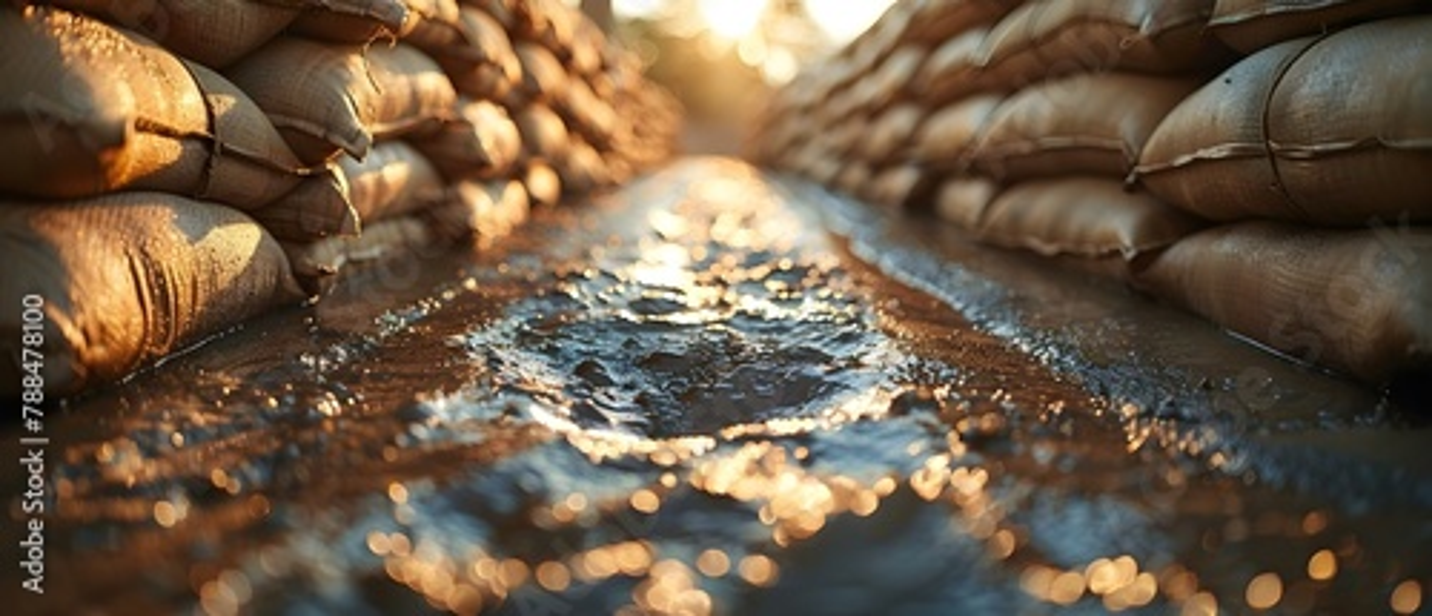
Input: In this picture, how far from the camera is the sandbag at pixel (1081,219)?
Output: About 2.1 metres.
